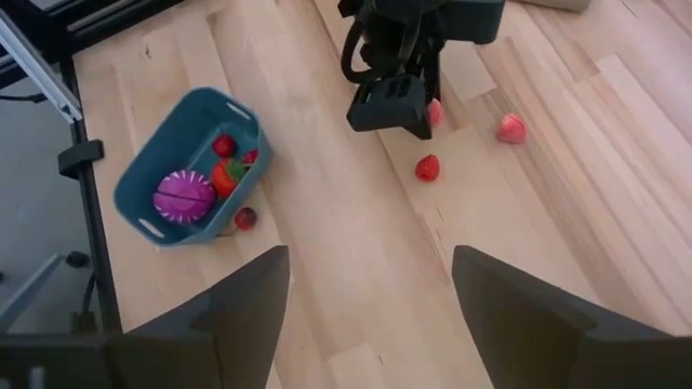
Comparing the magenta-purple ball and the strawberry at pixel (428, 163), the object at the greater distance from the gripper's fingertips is the magenta-purple ball.
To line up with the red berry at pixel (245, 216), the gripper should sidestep left.
